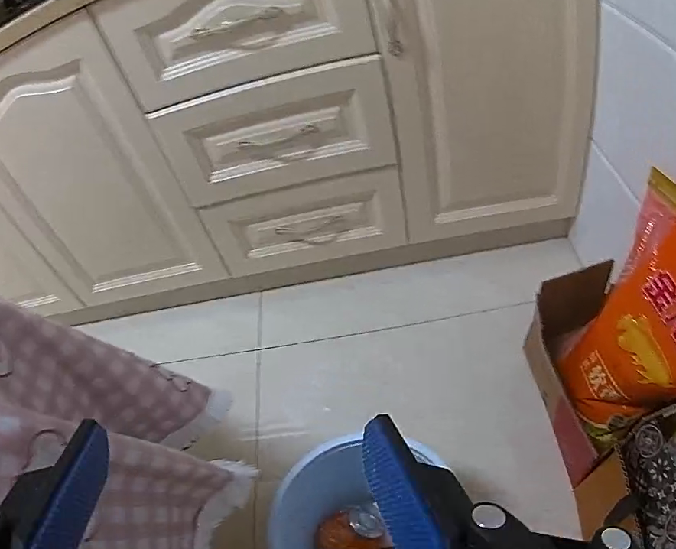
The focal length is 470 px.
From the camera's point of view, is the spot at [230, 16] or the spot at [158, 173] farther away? the spot at [158, 173]
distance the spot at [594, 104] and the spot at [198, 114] 729 millimeters
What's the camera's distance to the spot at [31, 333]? 314 millimeters
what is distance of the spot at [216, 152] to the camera 792 millimeters
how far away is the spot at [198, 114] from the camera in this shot 732 millimeters
